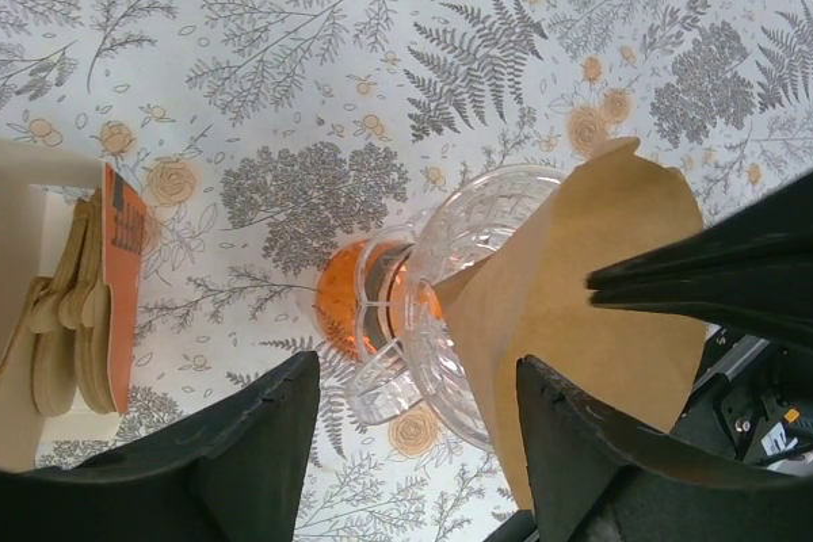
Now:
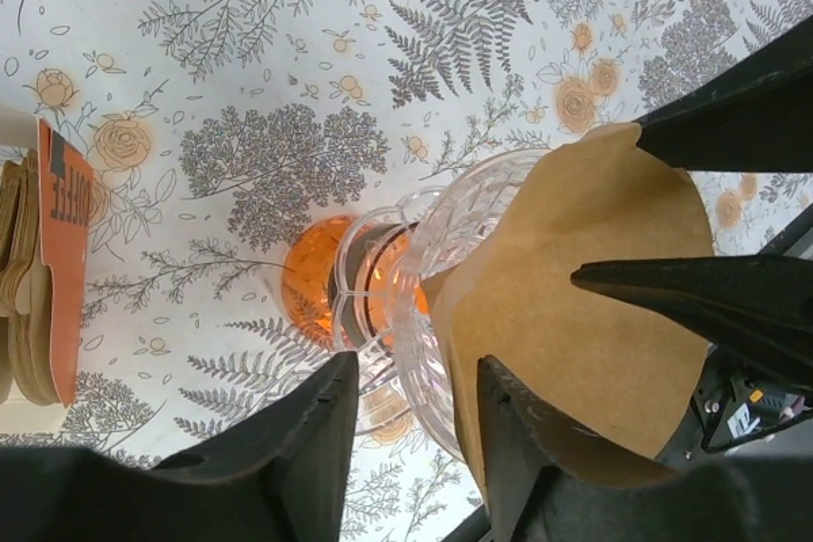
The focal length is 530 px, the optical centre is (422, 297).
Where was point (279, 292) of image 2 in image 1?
[310, 312]
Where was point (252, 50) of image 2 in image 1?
[284, 97]
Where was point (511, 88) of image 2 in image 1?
[524, 120]
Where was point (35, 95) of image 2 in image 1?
[100, 144]
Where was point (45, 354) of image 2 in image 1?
[104, 363]
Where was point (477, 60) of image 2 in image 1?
[491, 95]
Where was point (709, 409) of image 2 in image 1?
[740, 428]
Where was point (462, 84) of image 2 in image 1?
[477, 118]
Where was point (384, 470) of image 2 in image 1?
[409, 483]
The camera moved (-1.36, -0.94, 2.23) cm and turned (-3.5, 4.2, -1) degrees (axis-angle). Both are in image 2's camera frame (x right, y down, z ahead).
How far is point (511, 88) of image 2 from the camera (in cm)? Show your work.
In image 1: (524, 120)
Lens distortion: small
Without the rotation = (524, 120) rotated by (3.5, -4.2, 1) degrees = (489, 87)
Disparity in x = 489 - 511 = -22 px
Pixels from centre = 489 - 422 = 67 px
Depth = (focal length * move right - pixels from centre * move ahead) / disparity = (530 * (-1.36) - 67 * 2.23) / (-22) = (-720.8 - 149.41) / (-22) = -870.21 / (-22) = 39.6 cm
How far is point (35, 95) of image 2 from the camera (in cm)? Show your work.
In image 1: (100, 144)
Lens distortion: small
Without the rotation = (100, 144) rotated by (3.5, -4.2, 1) degrees = (40, 93)
Disparity in x = 40 - 35 = 5 px, too small to triangulate
Depth: about 27.3 cm
